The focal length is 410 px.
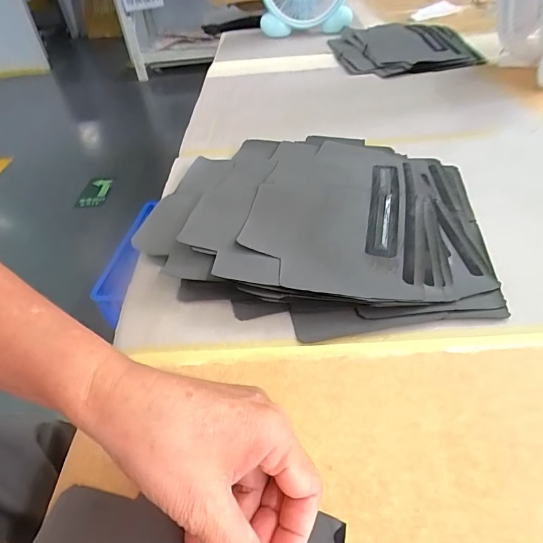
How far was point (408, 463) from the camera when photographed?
0.807ft

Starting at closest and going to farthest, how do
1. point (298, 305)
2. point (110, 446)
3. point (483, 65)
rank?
point (110, 446), point (298, 305), point (483, 65)

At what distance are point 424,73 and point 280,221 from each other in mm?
525

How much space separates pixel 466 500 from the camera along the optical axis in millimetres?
229

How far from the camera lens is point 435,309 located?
33.1 cm

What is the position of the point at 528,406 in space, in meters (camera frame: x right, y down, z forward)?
(0.170, 0.089, 0.267)

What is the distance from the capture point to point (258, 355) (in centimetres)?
31.5

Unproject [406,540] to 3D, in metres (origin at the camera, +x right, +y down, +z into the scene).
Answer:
(0.072, 0.144, 0.217)

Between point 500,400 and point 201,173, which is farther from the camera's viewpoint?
point 201,173

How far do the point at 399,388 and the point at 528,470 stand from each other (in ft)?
0.277

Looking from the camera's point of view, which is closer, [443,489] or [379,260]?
[443,489]

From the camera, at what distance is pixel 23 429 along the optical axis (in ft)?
1.250

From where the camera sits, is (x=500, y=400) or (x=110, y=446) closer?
(x=110, y=446)

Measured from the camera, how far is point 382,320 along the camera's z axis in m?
0.328

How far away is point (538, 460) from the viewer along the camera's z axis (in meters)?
0.242

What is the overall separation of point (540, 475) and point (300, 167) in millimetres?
373

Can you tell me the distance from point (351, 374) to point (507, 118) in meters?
0.548

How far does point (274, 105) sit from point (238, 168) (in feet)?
1.115

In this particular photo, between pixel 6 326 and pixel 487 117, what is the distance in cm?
69.0

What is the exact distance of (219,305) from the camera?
35.6 centimetres

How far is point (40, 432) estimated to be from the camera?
0.381 m

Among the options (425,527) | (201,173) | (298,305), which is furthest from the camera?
(201,173)

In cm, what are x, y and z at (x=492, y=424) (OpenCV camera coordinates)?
(14.2, 9.8, 26.1)
